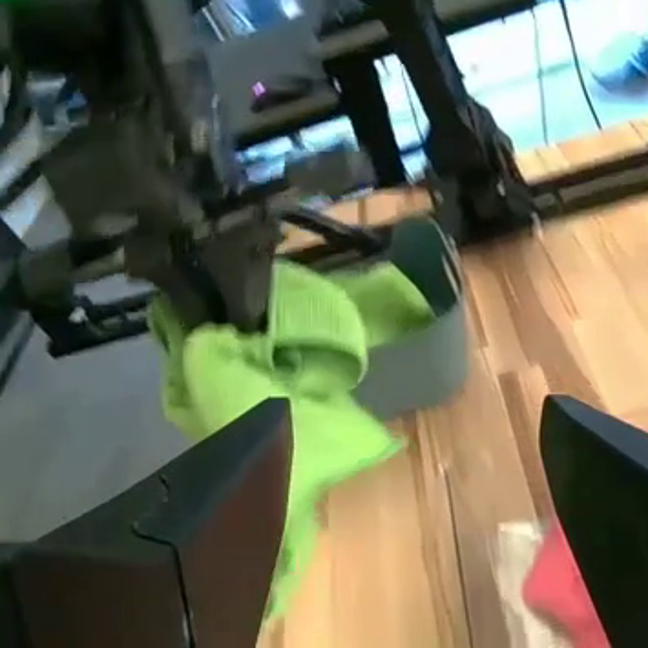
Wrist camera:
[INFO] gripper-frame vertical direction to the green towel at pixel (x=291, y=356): down
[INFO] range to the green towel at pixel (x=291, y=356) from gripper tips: 8.7 inches
